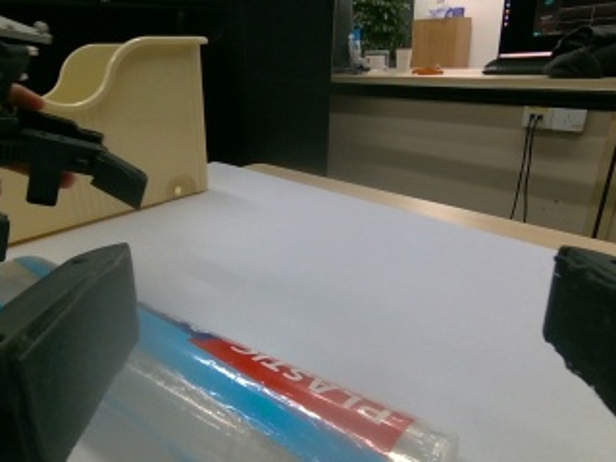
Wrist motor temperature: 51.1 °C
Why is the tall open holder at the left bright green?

It isn't green; the holder at the left is a cream or pale yellow colour.

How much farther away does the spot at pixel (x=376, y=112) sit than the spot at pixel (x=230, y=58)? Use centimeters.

64 centimeters

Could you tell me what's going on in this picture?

Dark gripper jaws frame a clear plastic package with blue and red markings on a white tabletop, with a cream holder and another gripper at the left and an office desk in the background.

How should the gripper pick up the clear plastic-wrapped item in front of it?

Gently, with a light grip around its middle.

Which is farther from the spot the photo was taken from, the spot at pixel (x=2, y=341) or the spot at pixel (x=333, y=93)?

The spot at pixel (x=333, y=93)

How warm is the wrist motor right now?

51.1 °C

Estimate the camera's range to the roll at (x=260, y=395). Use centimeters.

16 centimeters

